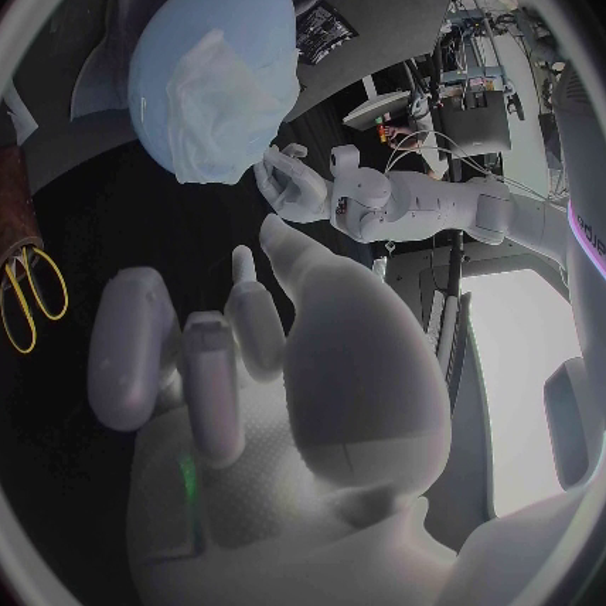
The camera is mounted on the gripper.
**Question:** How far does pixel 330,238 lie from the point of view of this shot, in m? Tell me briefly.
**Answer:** Pixel 330,238 lies at roughly 1.57 m from the camera.

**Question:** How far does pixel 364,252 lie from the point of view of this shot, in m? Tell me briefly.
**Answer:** Pixel 364,252 lies at roughly 2.40 m from the camera.

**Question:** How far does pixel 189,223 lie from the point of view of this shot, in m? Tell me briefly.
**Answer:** Pixel 189,223 lies at roughly 0.55 m from the camera.

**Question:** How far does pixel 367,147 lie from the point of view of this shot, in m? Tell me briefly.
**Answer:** Pixel 367,147 lies at roughly 2.19 m from the camera.

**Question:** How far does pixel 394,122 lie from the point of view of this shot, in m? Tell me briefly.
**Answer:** Pixel 394,122 lies at roughly 1.60 m from the camera.

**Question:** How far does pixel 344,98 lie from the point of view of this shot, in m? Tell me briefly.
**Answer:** Pixel 344,98 lies at roughly 1.99 m from the camera.

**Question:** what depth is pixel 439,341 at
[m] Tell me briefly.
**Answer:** From the lens, pixel 439,341 is about 0.52 m away.

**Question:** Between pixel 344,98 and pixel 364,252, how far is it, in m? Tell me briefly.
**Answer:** As the crow flies, pixel 364,252 to pixel 344,98 is 1.77 m.

